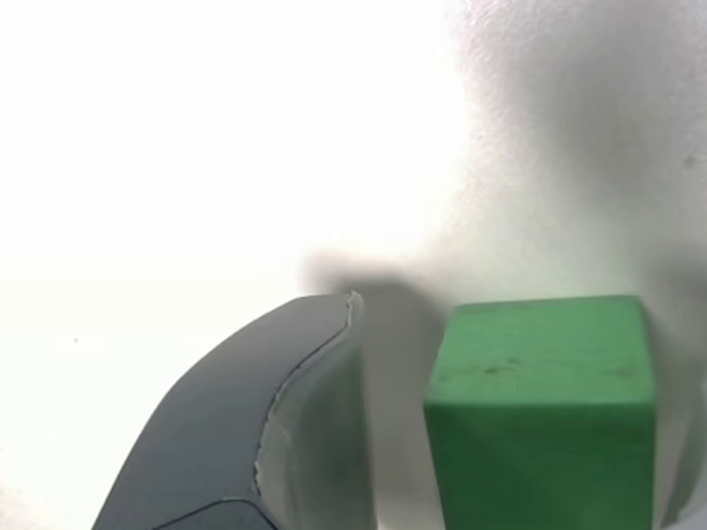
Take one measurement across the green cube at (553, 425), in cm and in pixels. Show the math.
Real size ≈ 4.1 cm
Edges: (427, 433), (655, 419)
Size in pixels = √((655 − 427)² + (433 − 419)²) = 228 px
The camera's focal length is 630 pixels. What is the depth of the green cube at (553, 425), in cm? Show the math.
Distance from the camera = focal length × real size / size in pixels = 630 × 4.1 / 228 = 11.3 cm
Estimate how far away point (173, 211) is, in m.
0.156
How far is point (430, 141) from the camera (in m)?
0.129
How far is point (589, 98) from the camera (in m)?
0.117
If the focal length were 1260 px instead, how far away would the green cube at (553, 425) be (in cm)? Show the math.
Distance from the camera = focal length × real size / size in pixels = 1260 × 4.1 / 228 = 22.7 cm
